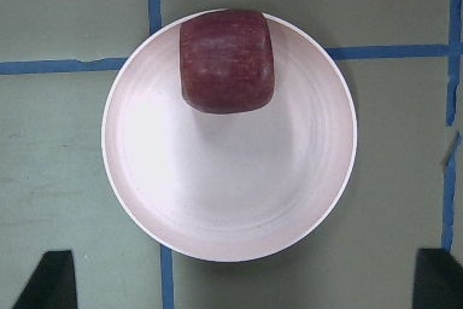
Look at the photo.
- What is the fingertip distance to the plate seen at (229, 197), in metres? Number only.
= 0.305
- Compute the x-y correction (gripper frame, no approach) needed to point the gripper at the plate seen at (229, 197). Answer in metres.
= right: 0.004, down: 0.080
